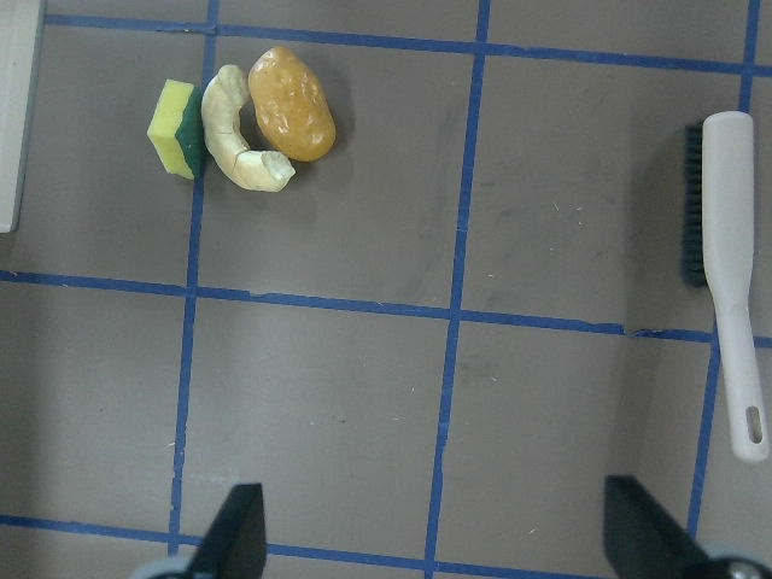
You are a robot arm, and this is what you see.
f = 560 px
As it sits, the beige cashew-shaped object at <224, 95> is 0.041 m tall.
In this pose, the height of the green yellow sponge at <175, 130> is 0.056 m.
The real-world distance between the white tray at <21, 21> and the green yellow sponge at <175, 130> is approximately 0.204 m.
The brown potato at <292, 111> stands 0.050 m high.
